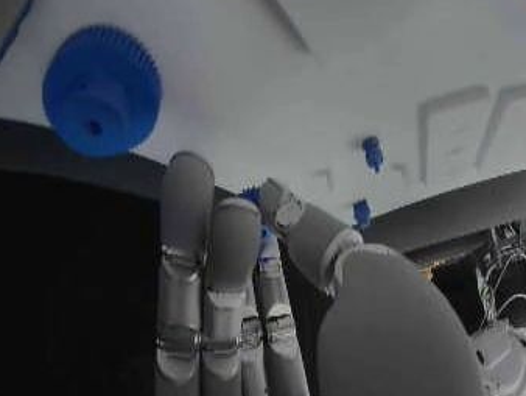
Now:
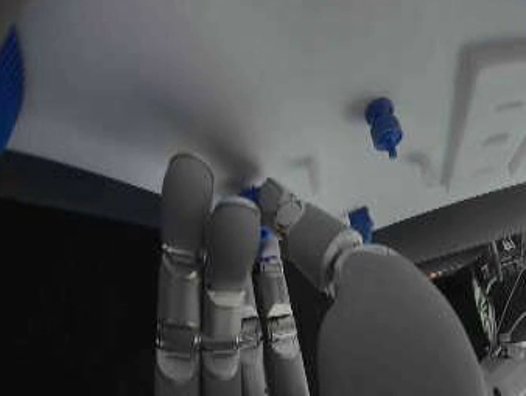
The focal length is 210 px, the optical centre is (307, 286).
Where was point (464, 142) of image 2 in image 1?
[430, 156]
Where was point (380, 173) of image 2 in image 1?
[374, 177]
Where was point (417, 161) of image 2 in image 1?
[400, 168]
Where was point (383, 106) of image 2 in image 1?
[372, 141]
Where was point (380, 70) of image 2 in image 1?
[369, 123]
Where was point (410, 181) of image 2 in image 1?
[396, 181]
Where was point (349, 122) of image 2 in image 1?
[349, 149]
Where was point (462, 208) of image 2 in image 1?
[447, 198]
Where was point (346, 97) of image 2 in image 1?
[349, 137]
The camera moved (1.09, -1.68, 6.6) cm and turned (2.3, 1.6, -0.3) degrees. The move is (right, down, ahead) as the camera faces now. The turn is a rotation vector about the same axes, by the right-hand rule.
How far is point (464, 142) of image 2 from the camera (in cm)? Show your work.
Match in image 1: (430, 156)
Lens distortion: too large to triangulate
Estimated depth ≈ 9.1 cm
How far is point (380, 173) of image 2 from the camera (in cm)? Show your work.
Match in image 1: (374, 177)
Lens distortion: too large to triangulate
Estimated depth ≈ 13.1 cm
